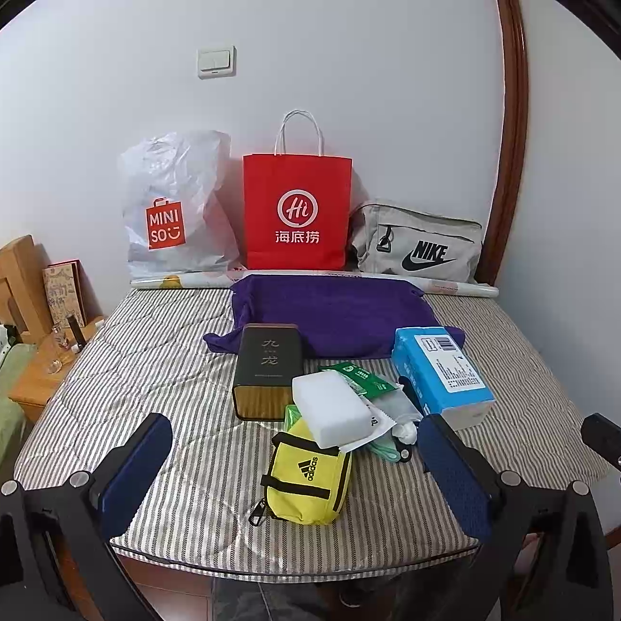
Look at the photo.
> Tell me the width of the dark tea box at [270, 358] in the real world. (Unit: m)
0.076m
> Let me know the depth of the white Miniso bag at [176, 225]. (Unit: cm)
52.8cm
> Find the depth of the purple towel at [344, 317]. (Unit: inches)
20.9in
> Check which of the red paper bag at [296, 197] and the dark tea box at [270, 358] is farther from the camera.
the red paper bag
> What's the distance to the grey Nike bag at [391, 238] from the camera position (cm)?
62.1cm
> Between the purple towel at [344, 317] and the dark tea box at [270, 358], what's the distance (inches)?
9.0in
